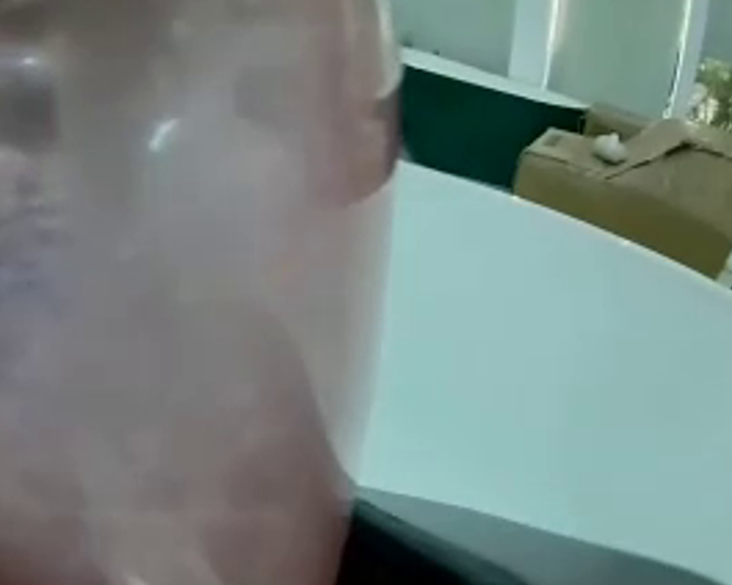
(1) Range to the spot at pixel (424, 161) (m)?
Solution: The spot at pixel (424, 161) sits about 2.58 m away.
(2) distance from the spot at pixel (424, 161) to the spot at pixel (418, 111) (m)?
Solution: Around 0.31 m, point to point.
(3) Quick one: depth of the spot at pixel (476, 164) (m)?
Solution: Roughly 2.41 m from the viewpoint.
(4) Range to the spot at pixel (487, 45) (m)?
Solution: About 2.67 m from the camera.
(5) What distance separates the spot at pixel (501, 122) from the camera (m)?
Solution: Its depth is about 2.19 m.
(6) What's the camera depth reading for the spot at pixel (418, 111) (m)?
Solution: Maybe 2.38 m.
